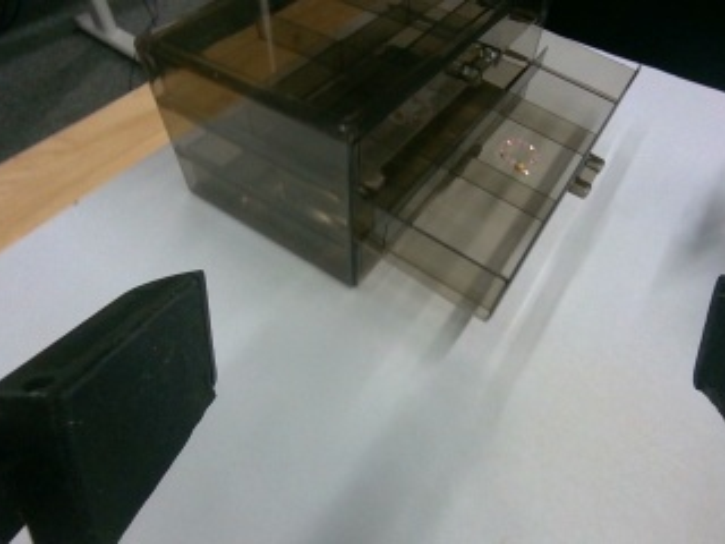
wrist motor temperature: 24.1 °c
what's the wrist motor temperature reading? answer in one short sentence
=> the wrist motor temperature is 24.1 °c.
distance from camera to the spot at pixel (x=218, y=171)?
=> 11.3 in
What is the distance between the camera and the spot at pixel (x=370, y=257)?
=> 10.9 in
Next: the little knob seen at (x=585, y=175) or the spot at pixel (x=223, y=413), which is closer to the camera?
=> the spot at pixel (x=223, y=413)
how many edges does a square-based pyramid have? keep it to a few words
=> eight edges
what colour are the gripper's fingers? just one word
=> black
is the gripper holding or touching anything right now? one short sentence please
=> no, the gripper is open and isn't holding or touching anything.
How far is the spot at pixel (x=223, y=413) away from the little knob seen at (x=585, y=175)?
=> 9.2 in
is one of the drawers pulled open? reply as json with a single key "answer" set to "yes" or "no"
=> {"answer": "yes"}
